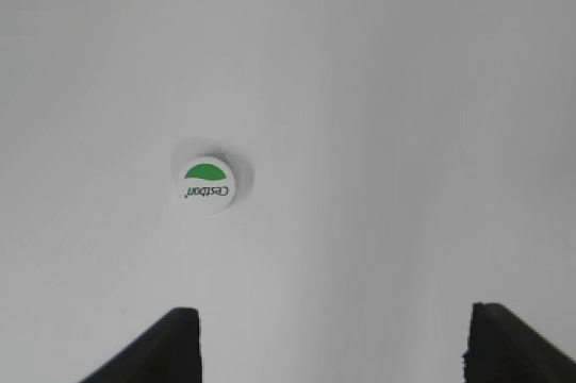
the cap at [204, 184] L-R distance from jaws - 6.8cm to the left
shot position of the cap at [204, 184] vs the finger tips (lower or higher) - higher
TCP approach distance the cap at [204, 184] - 16.8cm
